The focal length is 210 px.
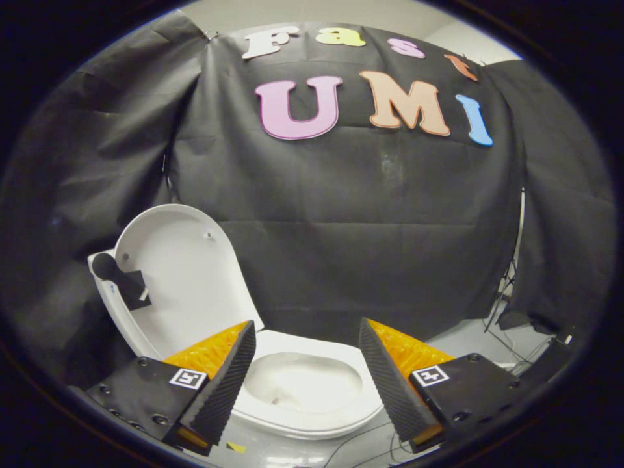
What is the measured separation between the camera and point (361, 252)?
0.683 m

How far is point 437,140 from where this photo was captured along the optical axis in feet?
1.946

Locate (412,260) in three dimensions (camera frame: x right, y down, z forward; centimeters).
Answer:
(34.9, 10.5, 67.8)

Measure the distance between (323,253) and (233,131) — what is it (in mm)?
589

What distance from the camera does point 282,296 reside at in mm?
737

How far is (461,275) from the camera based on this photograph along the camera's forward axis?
68.7 centimetres

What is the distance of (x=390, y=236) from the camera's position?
26.24 inches

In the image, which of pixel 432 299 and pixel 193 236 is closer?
pixel 193 236

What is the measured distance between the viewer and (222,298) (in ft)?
1.595

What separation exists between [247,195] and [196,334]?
1.657 ft

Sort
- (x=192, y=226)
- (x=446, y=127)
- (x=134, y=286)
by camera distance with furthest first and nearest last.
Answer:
1. (x=446, y=127)
2. (x=192, y=226)
3. (x=134, y=286)

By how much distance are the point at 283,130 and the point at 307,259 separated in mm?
500

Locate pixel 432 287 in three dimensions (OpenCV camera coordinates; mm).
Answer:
(462, 230, 698)

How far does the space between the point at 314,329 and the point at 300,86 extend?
1044 mm

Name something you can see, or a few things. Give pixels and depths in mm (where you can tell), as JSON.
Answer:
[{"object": "lid", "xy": [177, 273], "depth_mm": 378}, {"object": "bowl", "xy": [307, 386]}]

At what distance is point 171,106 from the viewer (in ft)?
1.660

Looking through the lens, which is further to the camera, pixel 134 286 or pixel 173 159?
pixel 173 159

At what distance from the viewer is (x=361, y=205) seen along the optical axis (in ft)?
2.151
